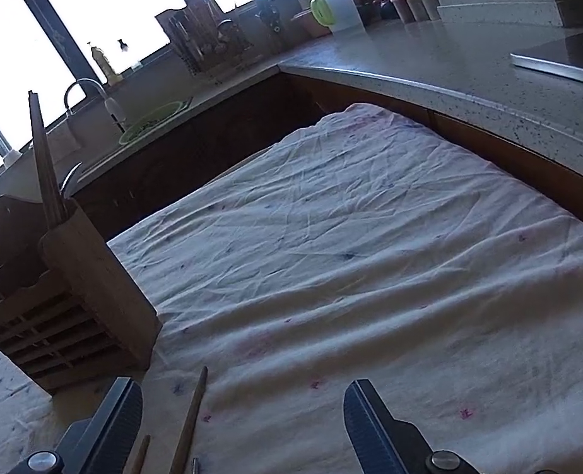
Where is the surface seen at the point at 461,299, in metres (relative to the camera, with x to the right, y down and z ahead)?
(0.103, 0.035, 0.217)

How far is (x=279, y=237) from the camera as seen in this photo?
374mm

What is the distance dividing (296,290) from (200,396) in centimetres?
10.4

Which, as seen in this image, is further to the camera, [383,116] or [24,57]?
[24,57]

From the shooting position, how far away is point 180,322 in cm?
32.9

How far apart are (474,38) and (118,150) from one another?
1.221 meters

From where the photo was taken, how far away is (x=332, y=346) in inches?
9.24

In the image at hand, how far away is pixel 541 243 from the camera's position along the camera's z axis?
0.729 ft

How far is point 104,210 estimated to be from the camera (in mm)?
1331

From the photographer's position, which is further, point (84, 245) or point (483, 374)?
point (84, 245)

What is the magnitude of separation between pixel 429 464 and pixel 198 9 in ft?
5.727

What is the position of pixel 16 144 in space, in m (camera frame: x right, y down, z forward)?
(-1.535, -0.587, 1.777)

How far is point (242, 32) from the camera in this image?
1482 mm

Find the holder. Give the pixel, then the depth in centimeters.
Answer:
(81, 317), 26.5 centimeters

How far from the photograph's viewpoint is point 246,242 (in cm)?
39.4

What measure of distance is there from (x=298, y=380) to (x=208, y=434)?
66 millimetres

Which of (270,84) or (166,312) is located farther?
(270,84)

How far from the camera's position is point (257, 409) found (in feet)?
0.715
